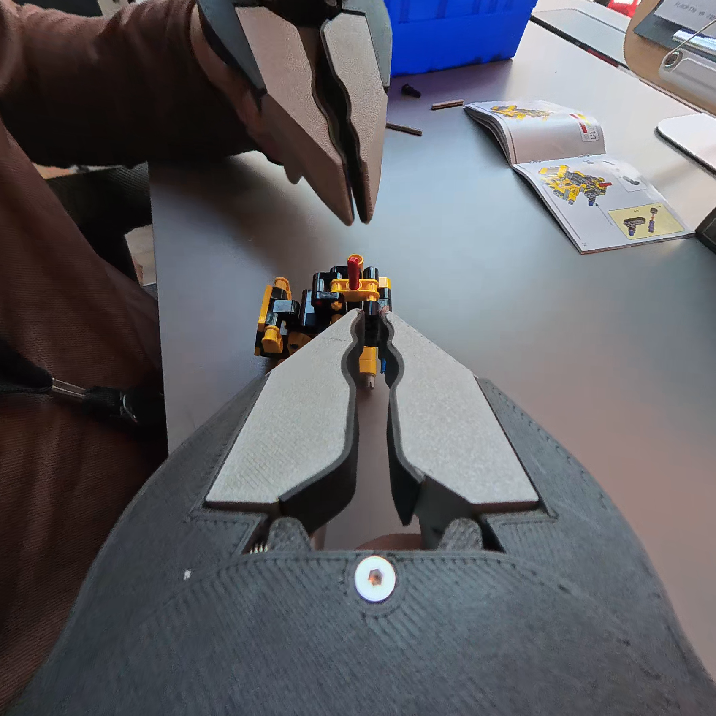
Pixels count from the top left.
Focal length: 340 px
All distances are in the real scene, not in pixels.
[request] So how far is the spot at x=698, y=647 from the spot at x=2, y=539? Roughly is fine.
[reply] 27 cm.
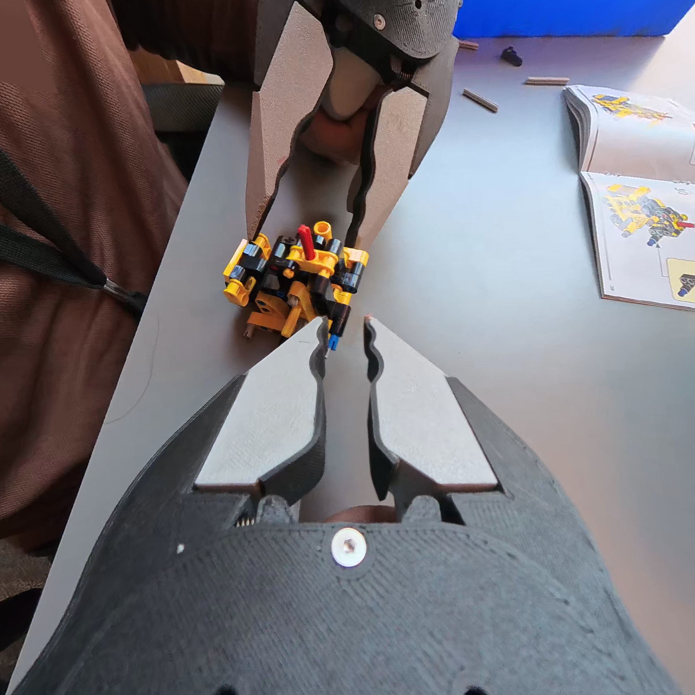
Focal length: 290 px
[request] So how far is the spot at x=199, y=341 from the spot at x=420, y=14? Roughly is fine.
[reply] 20 cm.
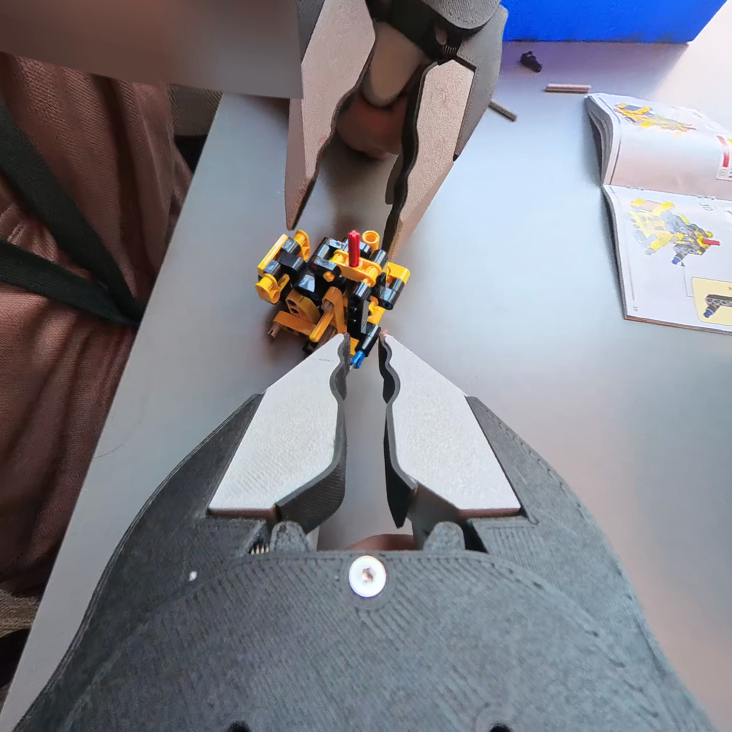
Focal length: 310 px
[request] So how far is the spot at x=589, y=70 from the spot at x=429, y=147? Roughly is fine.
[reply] 30 cm.
